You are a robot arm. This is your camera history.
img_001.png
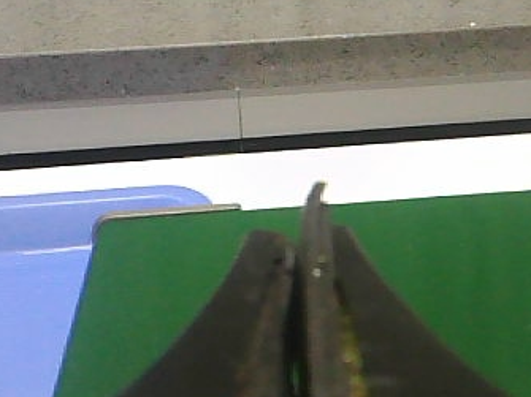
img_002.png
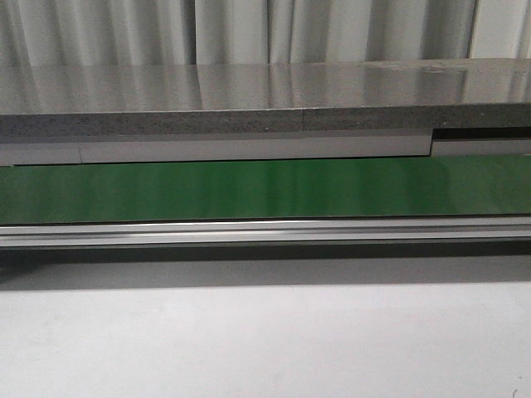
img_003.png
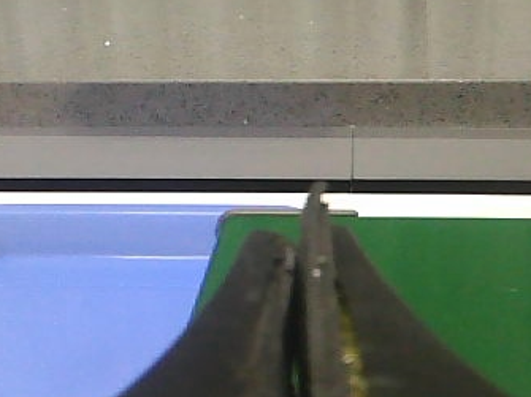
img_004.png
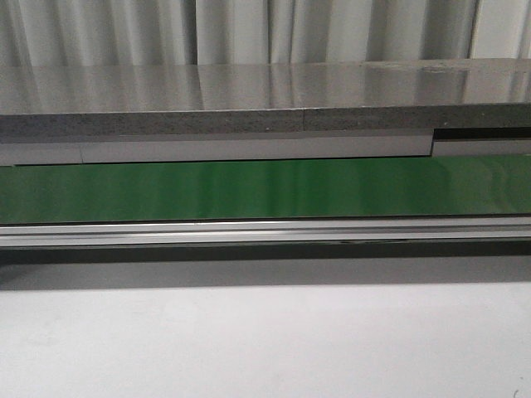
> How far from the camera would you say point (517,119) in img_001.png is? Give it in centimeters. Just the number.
61.3
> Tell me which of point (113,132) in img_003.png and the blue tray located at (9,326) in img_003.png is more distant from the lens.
point (113,132) in img_003.png
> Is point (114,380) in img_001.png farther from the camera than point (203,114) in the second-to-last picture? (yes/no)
No
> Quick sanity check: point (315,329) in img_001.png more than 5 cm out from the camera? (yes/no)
Yes
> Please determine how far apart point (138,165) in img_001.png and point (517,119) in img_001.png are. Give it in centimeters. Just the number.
30.2
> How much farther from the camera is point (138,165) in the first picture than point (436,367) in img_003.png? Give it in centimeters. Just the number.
52.5
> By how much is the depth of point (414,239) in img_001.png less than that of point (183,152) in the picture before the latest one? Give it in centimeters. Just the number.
23.7
